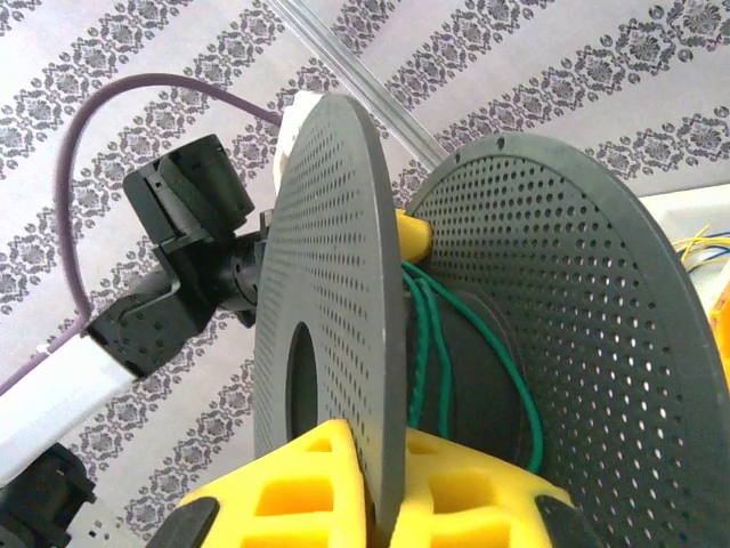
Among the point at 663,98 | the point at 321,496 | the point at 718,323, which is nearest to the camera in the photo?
the point at 321,496

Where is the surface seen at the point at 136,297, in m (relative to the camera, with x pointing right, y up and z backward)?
(-0.165, -0.013, -0.321)

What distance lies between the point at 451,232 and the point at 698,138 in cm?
50.0

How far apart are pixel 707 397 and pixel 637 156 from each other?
0.61 m

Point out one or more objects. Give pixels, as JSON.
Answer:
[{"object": "green cable", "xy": [422, 333]}]

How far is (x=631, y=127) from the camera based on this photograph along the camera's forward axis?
1.878 feet

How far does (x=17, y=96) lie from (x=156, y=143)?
202mm

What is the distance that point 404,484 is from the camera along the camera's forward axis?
67 millimetres

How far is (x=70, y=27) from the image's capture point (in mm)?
703

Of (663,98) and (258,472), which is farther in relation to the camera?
(663,98)

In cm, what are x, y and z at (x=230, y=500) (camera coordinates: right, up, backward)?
(-1.9, -3.2, -6.4)

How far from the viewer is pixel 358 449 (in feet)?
0.26

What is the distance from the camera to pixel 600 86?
555mm

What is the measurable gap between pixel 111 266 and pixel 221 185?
54.1cm

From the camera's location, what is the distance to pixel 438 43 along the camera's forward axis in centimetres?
67.4

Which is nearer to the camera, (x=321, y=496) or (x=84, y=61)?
(x=321, y=496)

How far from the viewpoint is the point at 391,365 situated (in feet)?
0.23

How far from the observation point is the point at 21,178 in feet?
2.26
